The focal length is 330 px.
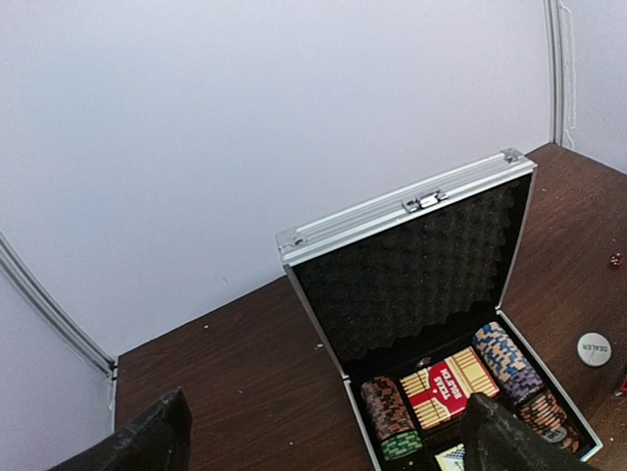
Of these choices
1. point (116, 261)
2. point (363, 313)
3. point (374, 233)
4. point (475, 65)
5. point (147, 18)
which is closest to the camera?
point (374, 233)

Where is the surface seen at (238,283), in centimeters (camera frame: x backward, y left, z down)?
(-56.8, 14.8, 6.6)

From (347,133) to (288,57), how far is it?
0.155 metres

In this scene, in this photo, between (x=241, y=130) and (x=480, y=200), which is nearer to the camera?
(x=480, y=200)

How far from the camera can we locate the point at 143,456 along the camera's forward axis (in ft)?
0.209

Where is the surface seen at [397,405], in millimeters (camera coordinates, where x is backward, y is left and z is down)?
(-300, -75, 161)

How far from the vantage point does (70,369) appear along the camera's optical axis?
430mm

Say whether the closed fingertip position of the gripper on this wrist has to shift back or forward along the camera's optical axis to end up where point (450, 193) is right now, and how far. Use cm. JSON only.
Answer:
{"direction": "forward", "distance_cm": 11.8}

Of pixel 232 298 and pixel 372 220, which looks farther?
pixel 232 298

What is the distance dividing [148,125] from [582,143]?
38.25 inches

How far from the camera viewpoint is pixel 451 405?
0.294m

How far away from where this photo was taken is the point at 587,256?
39.9 cm

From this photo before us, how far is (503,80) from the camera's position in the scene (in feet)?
1.865

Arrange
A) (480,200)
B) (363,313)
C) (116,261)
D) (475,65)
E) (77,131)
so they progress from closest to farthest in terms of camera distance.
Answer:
1. (480,200)
2. (363,313)
3. (77,131)
4. (116,261)
5. (475,65)

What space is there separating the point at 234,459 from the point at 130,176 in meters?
0.401

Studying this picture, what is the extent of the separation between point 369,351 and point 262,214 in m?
0.280

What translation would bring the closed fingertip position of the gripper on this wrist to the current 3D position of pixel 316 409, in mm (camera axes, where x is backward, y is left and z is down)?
(-269, 7, 143)

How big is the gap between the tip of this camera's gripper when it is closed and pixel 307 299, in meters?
0.151

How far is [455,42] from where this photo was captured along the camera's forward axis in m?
0.489

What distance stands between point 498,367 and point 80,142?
1.926 ft

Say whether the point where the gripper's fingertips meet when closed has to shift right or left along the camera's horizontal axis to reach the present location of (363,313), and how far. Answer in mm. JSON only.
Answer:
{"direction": "right", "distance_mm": 37}

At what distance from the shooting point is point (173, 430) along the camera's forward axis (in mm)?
81

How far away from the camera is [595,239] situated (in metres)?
0.416

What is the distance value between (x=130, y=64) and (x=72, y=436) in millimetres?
546

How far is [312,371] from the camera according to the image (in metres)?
0.408

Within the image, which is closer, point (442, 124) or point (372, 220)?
point (372, 220)

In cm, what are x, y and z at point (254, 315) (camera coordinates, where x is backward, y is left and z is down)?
(-51.9, 11.0, 11.3)
